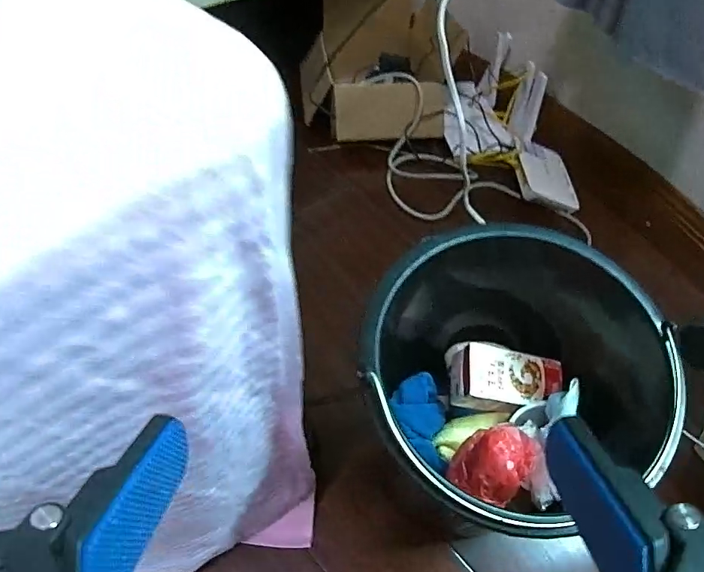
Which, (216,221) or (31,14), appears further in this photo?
(31,14)

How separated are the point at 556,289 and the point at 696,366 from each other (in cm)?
26.8

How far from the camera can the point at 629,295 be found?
32.7cm

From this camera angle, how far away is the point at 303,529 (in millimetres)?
426

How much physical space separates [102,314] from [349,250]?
0.548 meters

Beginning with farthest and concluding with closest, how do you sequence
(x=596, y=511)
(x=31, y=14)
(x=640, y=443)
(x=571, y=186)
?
(x=571, y=186) → (x=640, y=443) → (x=31, y=14) → (x=596, y=511)

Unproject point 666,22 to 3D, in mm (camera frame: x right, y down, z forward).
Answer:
(392, -334, 406)

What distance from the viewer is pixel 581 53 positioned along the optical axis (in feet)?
2.317

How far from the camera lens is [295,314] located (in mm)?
187

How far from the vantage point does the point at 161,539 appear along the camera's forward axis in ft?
0.850

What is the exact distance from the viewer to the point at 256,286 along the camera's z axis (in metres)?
0.157

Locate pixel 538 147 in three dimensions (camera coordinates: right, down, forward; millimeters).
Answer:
(337, -252, 762)

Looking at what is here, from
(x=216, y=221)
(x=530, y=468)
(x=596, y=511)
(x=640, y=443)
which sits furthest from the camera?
(x=530, y=468)

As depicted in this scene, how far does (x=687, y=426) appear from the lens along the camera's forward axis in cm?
49.9

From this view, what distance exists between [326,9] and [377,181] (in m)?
0.418

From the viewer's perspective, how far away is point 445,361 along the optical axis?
0.448 metres

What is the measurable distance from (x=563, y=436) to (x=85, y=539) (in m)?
0.107

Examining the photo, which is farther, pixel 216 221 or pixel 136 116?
pixel 216 221

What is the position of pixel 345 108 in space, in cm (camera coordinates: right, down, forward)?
(-1.2, -30.1, 74.4)

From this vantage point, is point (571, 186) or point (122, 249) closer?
point (122, 249)

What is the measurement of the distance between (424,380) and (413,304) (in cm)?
9.0

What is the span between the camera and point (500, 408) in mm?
402
